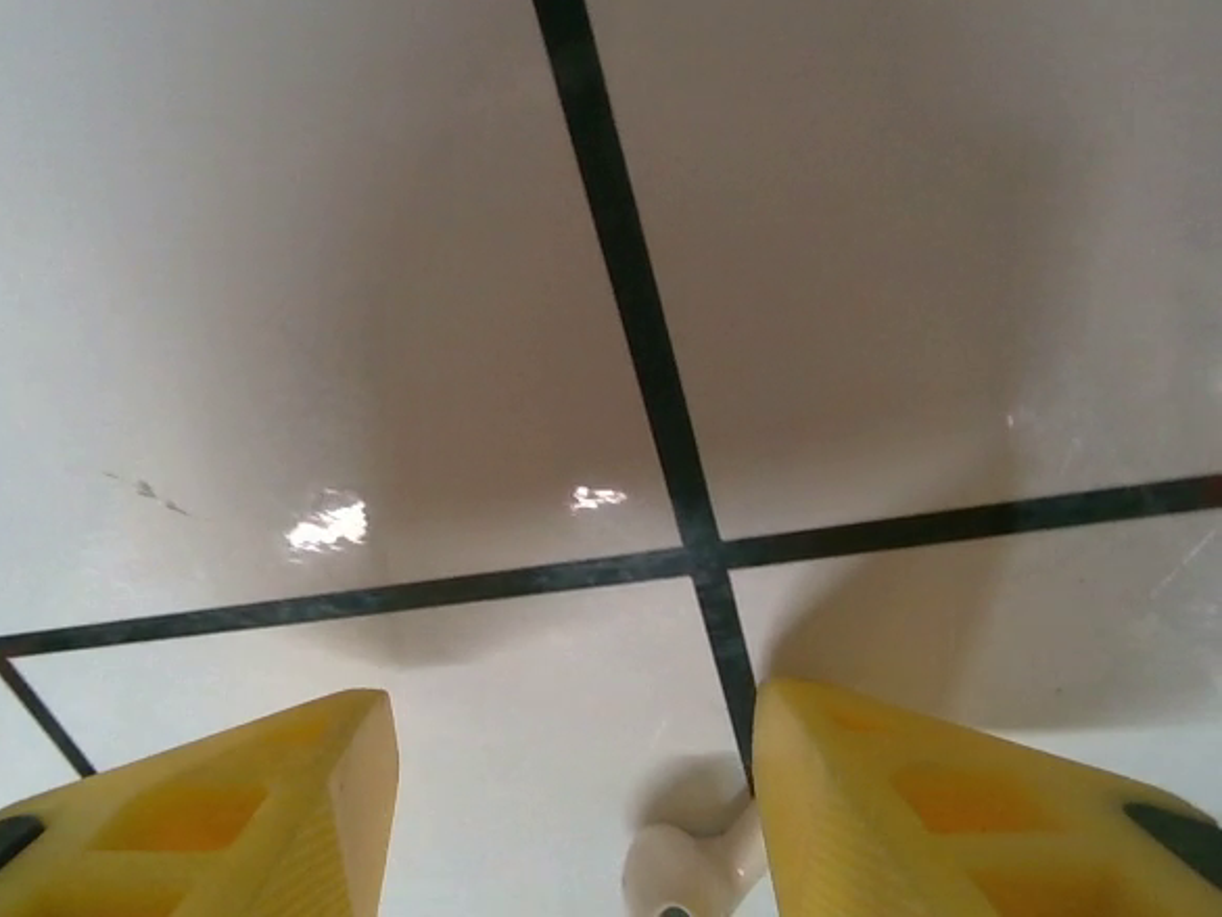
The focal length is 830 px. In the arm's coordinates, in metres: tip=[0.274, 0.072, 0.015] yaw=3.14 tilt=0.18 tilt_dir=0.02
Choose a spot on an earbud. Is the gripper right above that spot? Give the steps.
Earbud: at (690, 876)
Where the gripper would land: (579, 689)
Gap right in the image: about 0.014 m
Gap up in the image: about -0.022 m
Image right, in the arm's axes = (cos(yaw), sin(yaw)) = (cos(3.14), sin(3.14)) = (-1.000, 0.002)
Image up, in the arm's axes = (-sin(yaw), cos(yaw)) = (-0.002, -1.000)
Move = gap right * image right + gap up * image up = 0.014 * (-1.000, 0.002) + (-0.022) * (-0.002, -1.000) = (-0.014, 0.022) m
Goal = tip + move = (0.274, 0.072) + (-0.014, 0.022) = (0.260, 0.094) m
Distance to move = sqrt((-0.014)^2 + 0.022^2) = 0.026 m
Lined up (within 0.02 m)? 0.026 >= 0.02, so no
